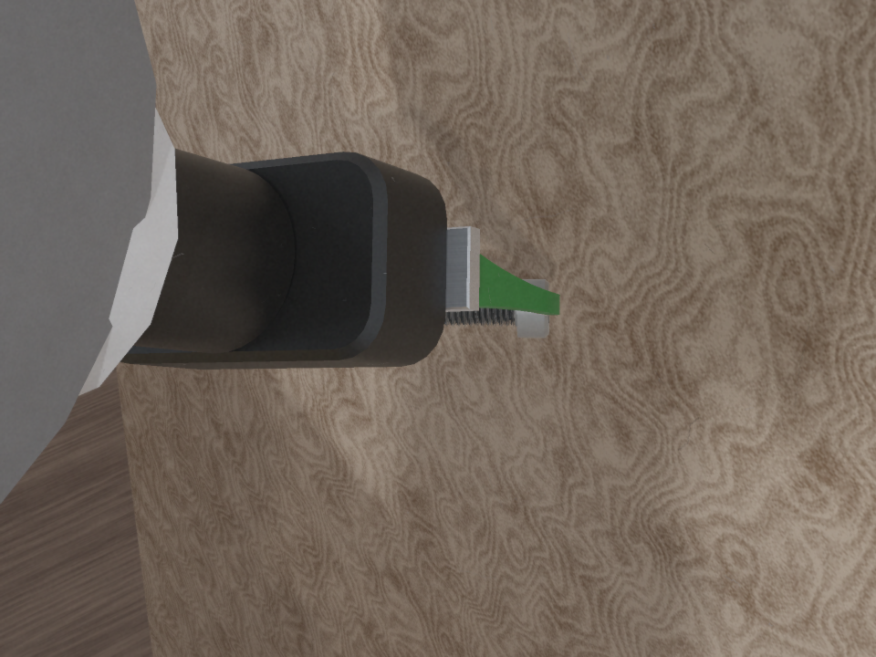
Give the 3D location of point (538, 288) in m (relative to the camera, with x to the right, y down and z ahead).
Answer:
(0.030, -0.012, 0.393)

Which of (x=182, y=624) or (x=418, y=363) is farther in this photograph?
(x=182, y=624)

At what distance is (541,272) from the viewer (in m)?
0.49

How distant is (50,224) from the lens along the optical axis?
208mm

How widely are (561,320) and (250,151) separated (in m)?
0.24

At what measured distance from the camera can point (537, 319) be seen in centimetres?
41.3

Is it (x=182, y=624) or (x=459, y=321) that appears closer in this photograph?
(x=459, y=321)

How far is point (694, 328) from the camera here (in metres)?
0.43

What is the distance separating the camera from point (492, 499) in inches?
23.20

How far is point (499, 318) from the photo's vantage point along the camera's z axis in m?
0.42

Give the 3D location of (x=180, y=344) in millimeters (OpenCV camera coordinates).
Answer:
(-57, 4, 294)

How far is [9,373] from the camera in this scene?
211 millimetres

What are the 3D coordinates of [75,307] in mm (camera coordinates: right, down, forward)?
(-61, -4, 224)

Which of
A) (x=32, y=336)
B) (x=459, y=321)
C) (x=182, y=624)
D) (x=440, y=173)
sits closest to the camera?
(x=32, y=336)

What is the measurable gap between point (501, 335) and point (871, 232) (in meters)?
0.20

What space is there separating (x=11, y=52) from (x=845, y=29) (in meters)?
0.22

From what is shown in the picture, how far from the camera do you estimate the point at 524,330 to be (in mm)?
416

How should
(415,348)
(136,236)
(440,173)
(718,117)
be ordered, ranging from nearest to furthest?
(136,236), (415,348), (718,117), (440,173)

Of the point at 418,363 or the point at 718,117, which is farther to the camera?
the point at 418,363

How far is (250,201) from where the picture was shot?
0.965 ft

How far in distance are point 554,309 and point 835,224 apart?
87 millimetres

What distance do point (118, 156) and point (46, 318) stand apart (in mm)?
29

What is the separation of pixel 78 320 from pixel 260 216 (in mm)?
75
